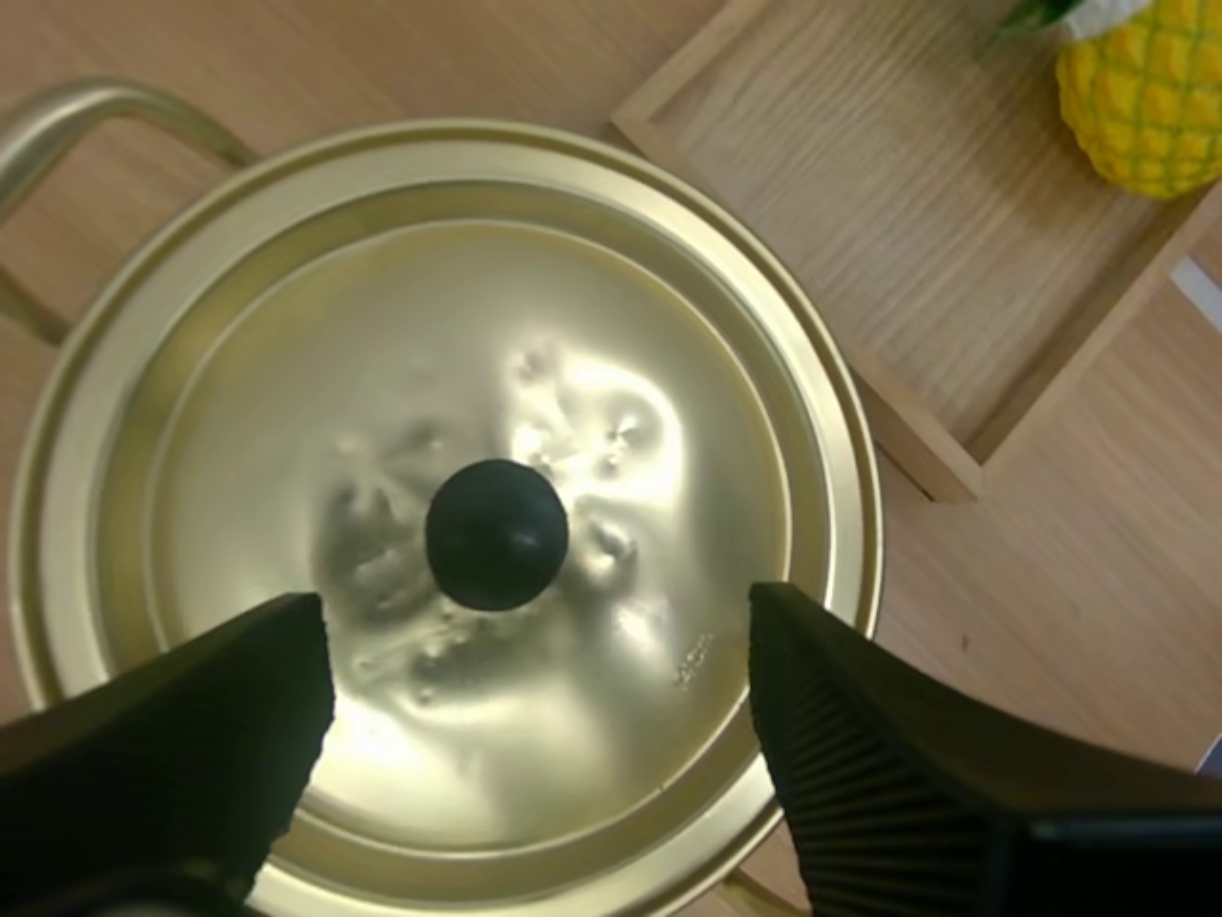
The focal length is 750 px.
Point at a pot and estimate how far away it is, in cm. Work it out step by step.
Pixel: (396, 306)
Opposite edges: (18, 498), (877, 498)
Size in the image = 877 − 18 = 859 px
Actual size ≈ 16.9 cm
Depth = focal length × actual size ÷ size in the image = 750 × 16.9 ÷ 859 = 14.8 cm
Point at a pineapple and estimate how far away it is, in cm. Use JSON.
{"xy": [1138, 67], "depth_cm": 21.1}
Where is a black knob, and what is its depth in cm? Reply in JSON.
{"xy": [510, 568], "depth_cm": 13.5}
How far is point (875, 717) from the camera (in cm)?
7.3
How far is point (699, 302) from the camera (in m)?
0.165
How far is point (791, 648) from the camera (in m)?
0.100
